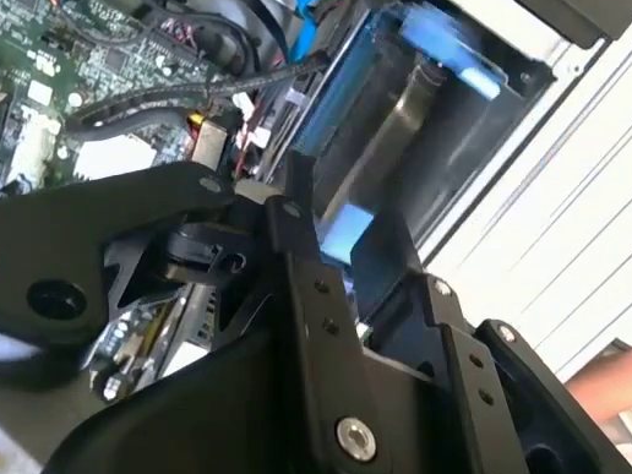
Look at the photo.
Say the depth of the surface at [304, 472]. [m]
Around 0.063 meters
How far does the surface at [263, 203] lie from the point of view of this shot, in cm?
Around 11.7 centimeters
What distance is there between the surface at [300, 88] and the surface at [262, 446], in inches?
Around 7.3 inches
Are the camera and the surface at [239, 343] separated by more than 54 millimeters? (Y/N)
Y
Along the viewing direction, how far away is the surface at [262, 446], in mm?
Around 67 millimeters
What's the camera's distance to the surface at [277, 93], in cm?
Around 24.7 centimeters
